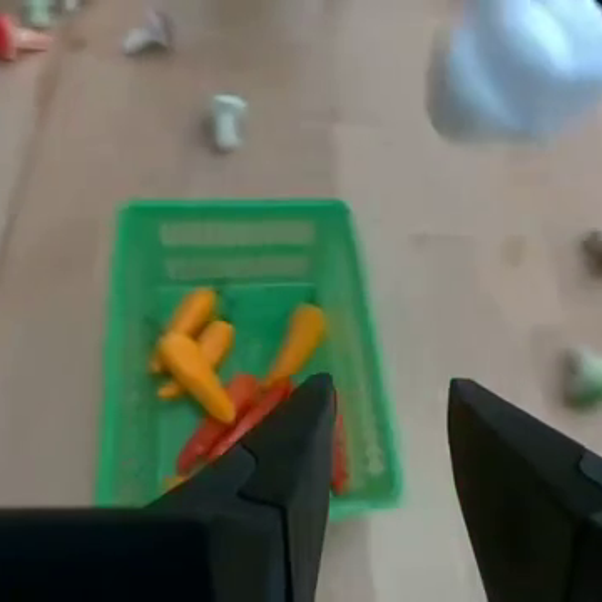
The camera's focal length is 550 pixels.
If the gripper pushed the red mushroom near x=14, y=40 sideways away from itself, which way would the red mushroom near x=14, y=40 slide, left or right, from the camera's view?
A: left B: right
A: left
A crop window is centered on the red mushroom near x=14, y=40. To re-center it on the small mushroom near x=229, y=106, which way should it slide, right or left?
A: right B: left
A: right
